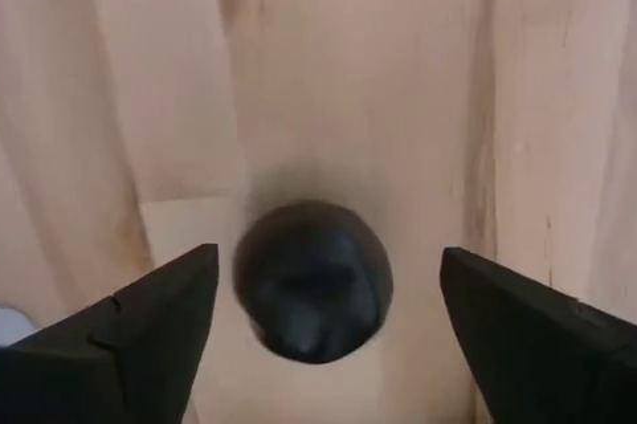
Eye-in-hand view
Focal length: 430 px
Verify: TCP axis passes within 4 centimeters of the black ball located at (311, 280). Answer in JSON.
=> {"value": true}
From the fingertips, how far forward (along the gripper axis) is the black ball located at (311, 280), in cm? Answer in JSON.
=> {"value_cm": 2.1}
